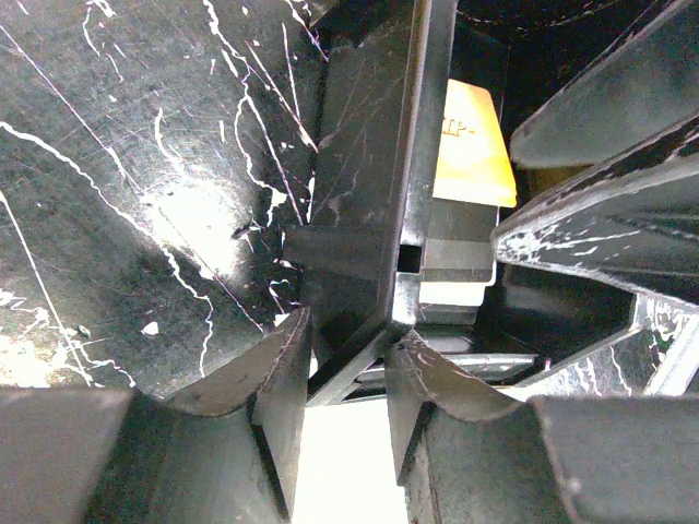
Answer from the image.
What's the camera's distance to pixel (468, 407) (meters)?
0.069 meters
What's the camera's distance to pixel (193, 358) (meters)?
0.157 meters
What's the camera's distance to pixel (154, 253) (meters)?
0.147 meters
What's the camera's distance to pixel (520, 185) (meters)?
0.202 meters
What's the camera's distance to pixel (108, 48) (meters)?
0.134 meters
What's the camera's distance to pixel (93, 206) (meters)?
0.136 meters
